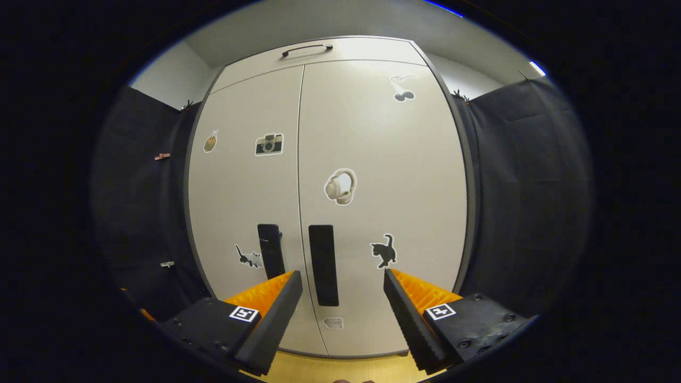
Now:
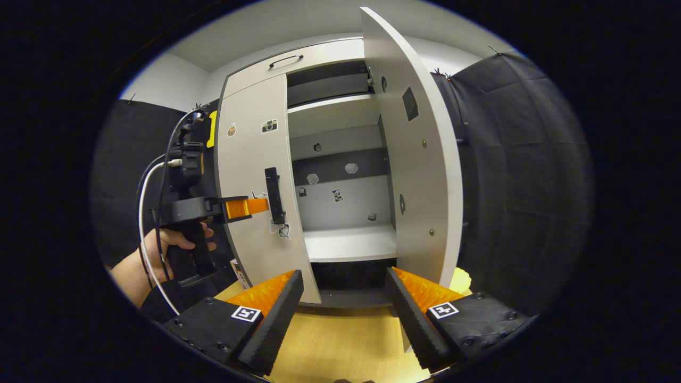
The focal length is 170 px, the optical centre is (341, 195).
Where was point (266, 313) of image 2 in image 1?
on the gripper
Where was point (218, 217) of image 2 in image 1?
moved
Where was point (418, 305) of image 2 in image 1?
on the gripper
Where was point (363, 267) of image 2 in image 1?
hidden
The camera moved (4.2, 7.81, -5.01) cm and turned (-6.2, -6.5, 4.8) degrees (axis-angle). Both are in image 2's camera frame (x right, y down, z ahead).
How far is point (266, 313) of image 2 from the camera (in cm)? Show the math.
Same point in image 1: it moves with the camera, so can't triangulate
Depth by eye ≈ 7.2 cm
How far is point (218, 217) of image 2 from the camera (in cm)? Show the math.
Same point in image 1: it moved, so can't triangulate
Depth by eye ≈ 19.5 cm
